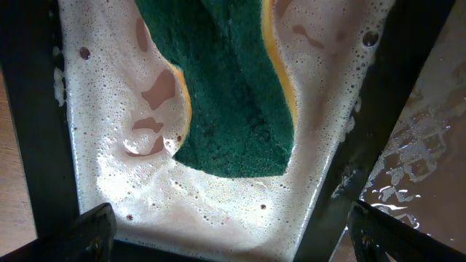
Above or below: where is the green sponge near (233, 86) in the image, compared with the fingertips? above
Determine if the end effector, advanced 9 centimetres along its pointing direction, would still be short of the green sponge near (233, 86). nope
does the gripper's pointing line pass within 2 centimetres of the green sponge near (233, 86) nope
